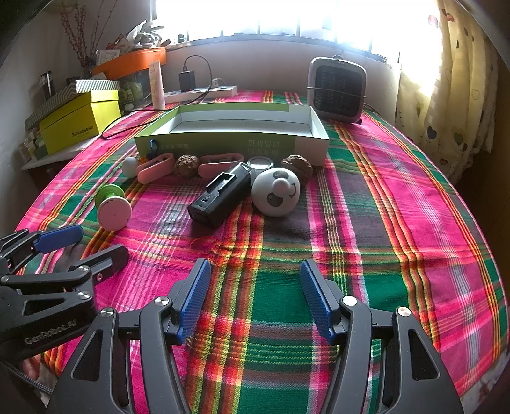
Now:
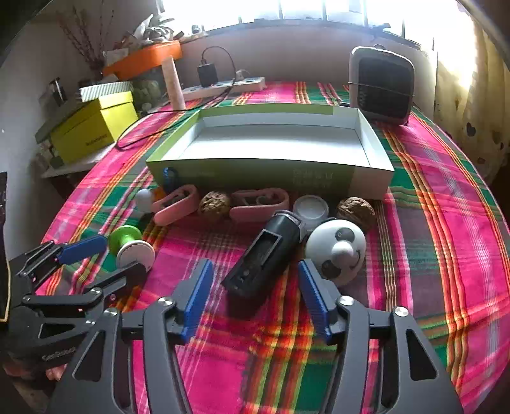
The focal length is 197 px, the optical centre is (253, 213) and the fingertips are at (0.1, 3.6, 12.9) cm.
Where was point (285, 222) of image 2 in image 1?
[239, 168]
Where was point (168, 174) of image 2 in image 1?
[152, 145]
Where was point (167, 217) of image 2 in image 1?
[147, 175]
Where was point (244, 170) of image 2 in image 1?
[211, 141]
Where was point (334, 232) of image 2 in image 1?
[272, 173]
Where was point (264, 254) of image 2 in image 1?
[221, 185]
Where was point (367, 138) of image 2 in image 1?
[314, 126]
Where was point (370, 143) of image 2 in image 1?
[316, 128]
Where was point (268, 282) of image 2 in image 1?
[224, 209]
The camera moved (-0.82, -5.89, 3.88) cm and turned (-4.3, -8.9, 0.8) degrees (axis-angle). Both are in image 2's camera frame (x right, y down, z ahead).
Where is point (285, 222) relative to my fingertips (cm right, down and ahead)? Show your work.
Same point in image 1: (239, 168)
Lens distortion: small
Without the rotation = (239, 168) rotated by (4.3, 8.9, -0.8) degrees = (269, 152)
Parallax in y = 152 − 222 = -70 px
Pixels from centre = 152 − 213 = -61 px
Depth = (focal length × move down − pixels from centre × move ahead) / parallax = (197 × (-5.89) − (-61) × 3.88) / (-70) = (-1160.33 − (-236.68)) / (-70) = -923.65 / (-70) = 13.2 cm
Right of the camera = (x − centre x) × depth / focal length = (285 − 253) × 13.2 / 197 = 2.1 cm
Down from the camera = (y − centre y) × depth / focal length = (222 − 213) × 13.2 / 197 = 0.6 cm
Offset = (right, down, depth) − fingertips = (2.1, 0.6, 13.2) − (0.1, 3.6, 12.9) = (2.0, -3.0, 0.3) cm
Between the fingers? no
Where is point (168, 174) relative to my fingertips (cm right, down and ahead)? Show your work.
Same point in image 1: (152, 145)
Lens distortion: too large to triangulate
Depth ≈ 17.3 cm
Right of the camera ≈ -8.1 cm
Down from the camera ≈ -3.7 cm
Offset = (right, down, depth) − fingertips = (-8.1, -3.7, 17.3) − (0.1, 3.6, 12.9) = (-8.2, -7.3, 4.4) cm
Between the fingers? no
